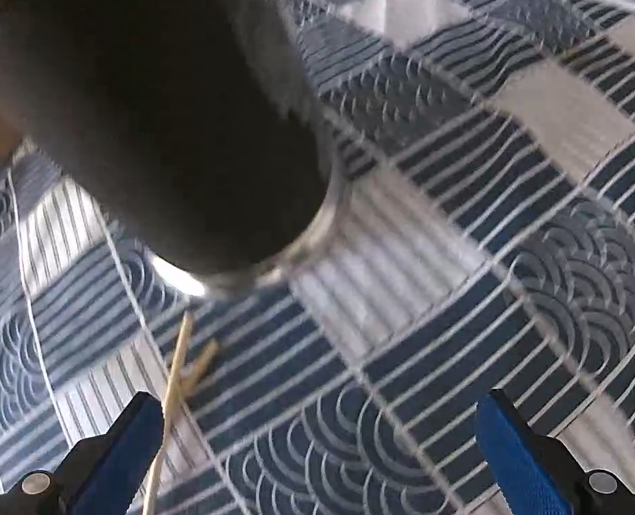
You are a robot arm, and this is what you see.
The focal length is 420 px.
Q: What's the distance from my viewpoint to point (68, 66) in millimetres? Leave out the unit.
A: 83
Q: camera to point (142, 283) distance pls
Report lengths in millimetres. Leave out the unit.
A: 210
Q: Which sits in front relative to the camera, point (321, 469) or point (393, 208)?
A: point (321, 469)
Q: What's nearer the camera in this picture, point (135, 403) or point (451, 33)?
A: point (135, 403)
